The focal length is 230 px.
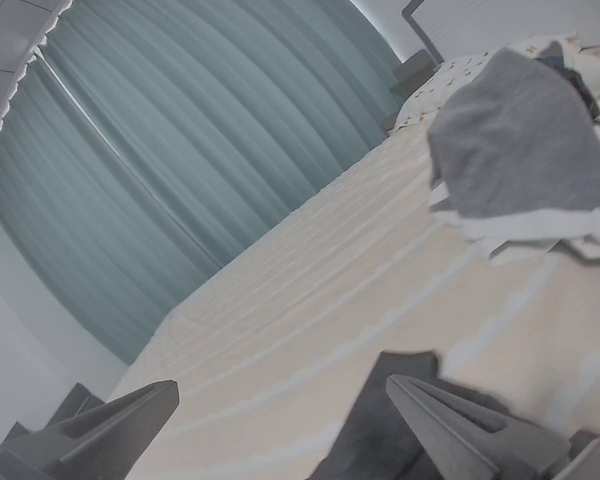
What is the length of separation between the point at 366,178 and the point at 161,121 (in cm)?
127.9

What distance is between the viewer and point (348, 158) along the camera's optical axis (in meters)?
1.341

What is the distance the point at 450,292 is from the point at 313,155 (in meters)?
1.258

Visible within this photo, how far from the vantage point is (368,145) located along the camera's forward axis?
134.7cm

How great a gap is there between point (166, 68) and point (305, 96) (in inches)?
33.87

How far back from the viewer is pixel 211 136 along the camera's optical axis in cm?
124.8

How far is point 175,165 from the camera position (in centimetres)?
127.6

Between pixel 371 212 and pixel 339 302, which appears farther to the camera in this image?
pixel 371 212

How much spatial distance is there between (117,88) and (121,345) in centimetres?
218.8

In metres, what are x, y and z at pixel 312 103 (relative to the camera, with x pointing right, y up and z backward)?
(0.082, 0.787, -1.239)

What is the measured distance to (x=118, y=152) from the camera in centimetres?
120.2

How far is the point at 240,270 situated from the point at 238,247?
0.673 m

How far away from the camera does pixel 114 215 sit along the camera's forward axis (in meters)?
1.323

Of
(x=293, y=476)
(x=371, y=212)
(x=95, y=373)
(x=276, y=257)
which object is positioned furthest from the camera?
(x=95, y=373)

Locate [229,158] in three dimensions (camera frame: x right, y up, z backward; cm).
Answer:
(-40.6, 48.9, -129.4)

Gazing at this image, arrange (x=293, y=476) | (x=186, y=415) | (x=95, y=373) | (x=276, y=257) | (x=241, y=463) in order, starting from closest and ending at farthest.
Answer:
(x=293, y=476), (x=241, y=463), (x=186, y=415), (x=276, y=257), (x=95, y=373)

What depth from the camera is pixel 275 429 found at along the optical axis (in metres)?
0.174

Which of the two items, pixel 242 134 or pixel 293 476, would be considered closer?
pixel 293 476

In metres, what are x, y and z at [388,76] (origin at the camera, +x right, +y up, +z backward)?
(0.555, 1.014, -1.234)

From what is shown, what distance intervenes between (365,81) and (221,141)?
92.9 cm

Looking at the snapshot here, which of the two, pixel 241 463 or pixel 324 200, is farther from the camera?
pixel 324 200

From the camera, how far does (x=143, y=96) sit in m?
1.122

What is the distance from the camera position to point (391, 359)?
16.9cm
